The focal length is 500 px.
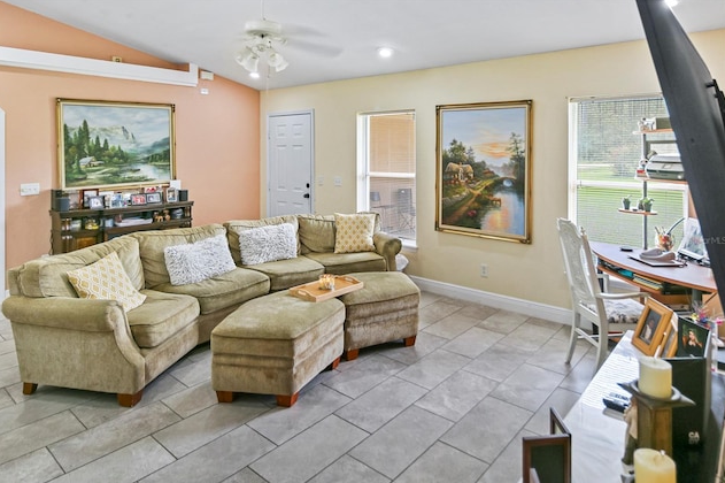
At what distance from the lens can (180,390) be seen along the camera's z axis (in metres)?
3.30

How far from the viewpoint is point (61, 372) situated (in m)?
3.13

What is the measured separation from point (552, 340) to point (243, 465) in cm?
277

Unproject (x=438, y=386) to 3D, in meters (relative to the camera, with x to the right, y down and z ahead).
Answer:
(0.51, 0.97, 3.35)

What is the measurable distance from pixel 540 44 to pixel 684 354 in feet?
11.4

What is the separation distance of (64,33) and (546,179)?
5.17m

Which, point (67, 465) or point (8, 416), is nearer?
point (67, 465)

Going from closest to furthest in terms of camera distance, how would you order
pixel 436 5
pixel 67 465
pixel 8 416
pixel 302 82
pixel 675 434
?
pixel 675 434, pixel 67 465, pixel 8 416, pixel 436 5, pixel 302 82

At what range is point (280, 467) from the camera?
8.12 ft

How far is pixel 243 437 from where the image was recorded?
2740mm

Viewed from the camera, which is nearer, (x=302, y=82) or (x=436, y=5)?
(x=436, y=5)

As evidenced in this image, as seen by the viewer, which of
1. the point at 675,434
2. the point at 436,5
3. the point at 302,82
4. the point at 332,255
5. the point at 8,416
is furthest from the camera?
the point at 302,82

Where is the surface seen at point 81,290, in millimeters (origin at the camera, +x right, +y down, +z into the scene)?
(-1818, 315, 3229)

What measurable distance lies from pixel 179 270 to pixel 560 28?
3547 mm

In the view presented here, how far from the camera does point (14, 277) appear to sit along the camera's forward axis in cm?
316

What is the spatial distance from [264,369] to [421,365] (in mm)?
1224

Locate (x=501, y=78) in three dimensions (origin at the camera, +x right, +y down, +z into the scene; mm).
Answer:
(1330, -1555, 4790)

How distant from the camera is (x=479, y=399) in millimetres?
3183

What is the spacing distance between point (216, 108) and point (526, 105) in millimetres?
4094

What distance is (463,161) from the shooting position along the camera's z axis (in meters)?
5.18

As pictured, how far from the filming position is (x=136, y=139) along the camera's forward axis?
597 centimetres

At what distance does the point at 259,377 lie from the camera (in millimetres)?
3060

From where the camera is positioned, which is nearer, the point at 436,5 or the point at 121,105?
the point at 436,5
